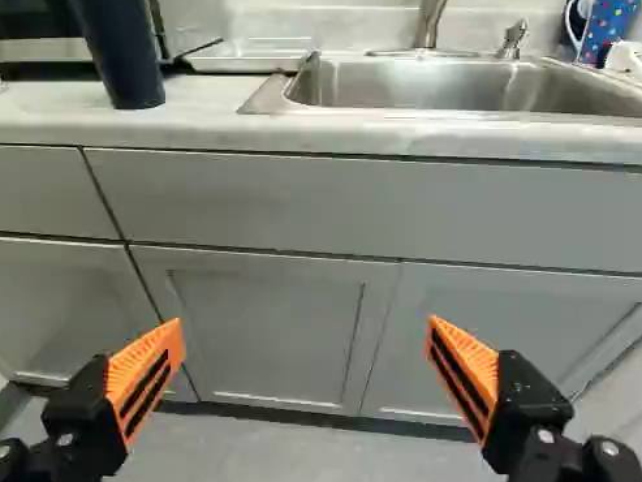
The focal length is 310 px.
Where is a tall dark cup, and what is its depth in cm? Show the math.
Position in the image: (112, 22)
Opposite edges: (81, 30), (147, 6)
Size in the image = √((147 − 81)² + (30 − 6)²) = 70 px
Actual size ≈ 8.2 cm
Depth = focal length × actual size ÷ size in the image = 310 × 8.2 ÷ 70 = 36.3 cm
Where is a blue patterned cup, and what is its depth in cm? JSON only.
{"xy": [614, 22], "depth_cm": 60.4}
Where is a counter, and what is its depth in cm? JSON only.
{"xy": [43, 120], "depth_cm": 39.9}
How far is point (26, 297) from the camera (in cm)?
61.7
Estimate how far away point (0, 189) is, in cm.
47.5
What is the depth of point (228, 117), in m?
0.388
